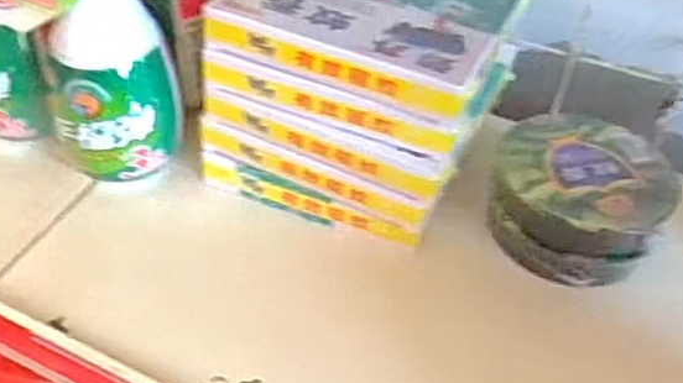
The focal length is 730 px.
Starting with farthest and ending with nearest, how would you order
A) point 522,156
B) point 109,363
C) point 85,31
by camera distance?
point 522,156, point 85,31, point 109,363

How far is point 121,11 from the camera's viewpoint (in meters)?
0.386

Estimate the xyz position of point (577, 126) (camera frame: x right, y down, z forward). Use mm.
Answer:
(139, -39, 444)

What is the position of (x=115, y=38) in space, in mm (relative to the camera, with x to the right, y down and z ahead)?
(-125, -84, 391)

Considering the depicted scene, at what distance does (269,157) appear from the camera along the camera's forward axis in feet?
1.373

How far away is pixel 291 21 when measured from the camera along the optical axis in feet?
1.213

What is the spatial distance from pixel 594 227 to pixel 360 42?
0.153 m

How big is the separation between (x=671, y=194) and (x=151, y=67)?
0.294 meters

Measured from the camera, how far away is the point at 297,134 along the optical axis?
1.304 feet

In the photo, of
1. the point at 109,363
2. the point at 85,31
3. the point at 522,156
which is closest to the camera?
the point at 109,363

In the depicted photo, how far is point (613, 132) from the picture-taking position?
1.448 ft

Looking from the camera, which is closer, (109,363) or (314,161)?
(109,363)

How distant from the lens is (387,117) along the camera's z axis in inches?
14.40

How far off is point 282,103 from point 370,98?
53mm

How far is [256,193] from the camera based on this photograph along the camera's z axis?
0.442m

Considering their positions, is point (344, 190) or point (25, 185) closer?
point (344, 190)

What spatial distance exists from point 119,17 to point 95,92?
0.141 feet

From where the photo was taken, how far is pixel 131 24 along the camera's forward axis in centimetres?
39.2

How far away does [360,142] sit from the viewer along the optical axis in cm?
38.1

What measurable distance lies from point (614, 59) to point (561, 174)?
0.178 meters

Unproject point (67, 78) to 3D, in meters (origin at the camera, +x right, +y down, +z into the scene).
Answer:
(-0.153, -0.063, 0.393)

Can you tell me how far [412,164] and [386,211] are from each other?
0.129 feet

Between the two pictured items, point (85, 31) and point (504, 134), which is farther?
point (504, 134)
